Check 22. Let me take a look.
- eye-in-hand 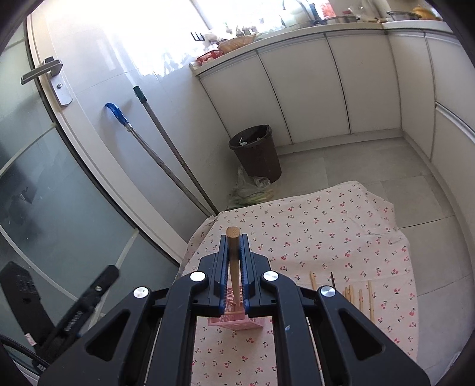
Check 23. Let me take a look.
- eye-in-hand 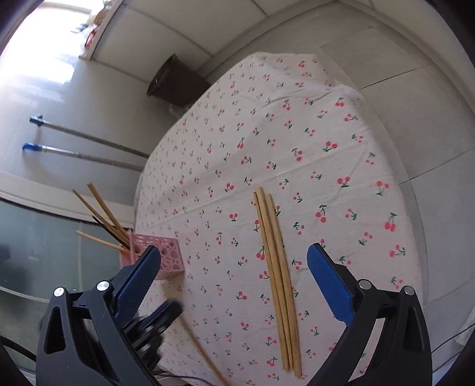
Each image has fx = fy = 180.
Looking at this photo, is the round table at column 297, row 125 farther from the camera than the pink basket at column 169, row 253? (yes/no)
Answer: No
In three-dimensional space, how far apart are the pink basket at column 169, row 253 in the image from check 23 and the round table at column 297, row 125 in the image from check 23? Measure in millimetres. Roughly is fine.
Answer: It's about 295 mm.
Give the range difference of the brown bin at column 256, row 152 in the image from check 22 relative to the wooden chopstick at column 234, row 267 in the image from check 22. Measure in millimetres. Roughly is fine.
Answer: Around 822 mm deeper.
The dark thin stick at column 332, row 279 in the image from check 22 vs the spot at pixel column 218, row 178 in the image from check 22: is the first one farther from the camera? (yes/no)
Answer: No
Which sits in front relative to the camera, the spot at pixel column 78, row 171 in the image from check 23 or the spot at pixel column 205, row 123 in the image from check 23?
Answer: The spot at pixel column 205, row 123 in the image from check 23 is closest.
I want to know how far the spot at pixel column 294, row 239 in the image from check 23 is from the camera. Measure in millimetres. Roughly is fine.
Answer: 191 mm from the camera.
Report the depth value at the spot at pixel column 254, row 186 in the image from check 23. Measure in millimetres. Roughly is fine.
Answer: About 241 mm from the camera.
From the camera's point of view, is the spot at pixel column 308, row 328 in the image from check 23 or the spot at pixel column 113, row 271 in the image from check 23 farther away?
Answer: The spot at pixel column 113, row 271 in the image from check 23 is further away.
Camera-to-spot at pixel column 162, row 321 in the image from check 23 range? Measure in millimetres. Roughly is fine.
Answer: It's roughly 151 mm from the lens.
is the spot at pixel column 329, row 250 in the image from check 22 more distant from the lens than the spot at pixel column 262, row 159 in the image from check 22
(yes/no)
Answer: No
